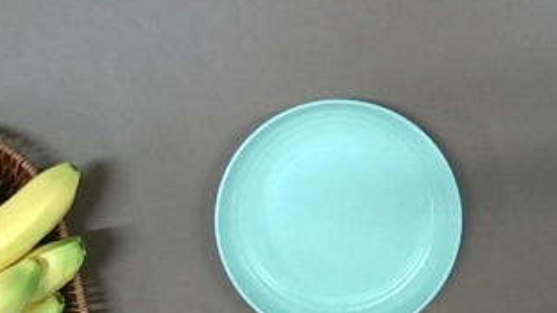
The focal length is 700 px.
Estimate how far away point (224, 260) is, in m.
0.57
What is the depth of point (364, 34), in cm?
57.2
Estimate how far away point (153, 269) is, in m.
0.59
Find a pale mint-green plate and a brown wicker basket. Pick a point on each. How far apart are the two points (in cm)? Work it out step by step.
Pale mint-green plate: at (341, 201), depth: about 57.8 cm
Brown wicker basket: at (6, 165), depth: about 55.2 cm
Offset in the image plane: about 27.0 cm
Depth offset = 57.8 - 55.2 = 2.6 cm
Straight-line distance = sqrt(offset in the image plane^2 + depth offset^2) = sqrt(27.0^2 + 2.6^2) = 27.1 cm
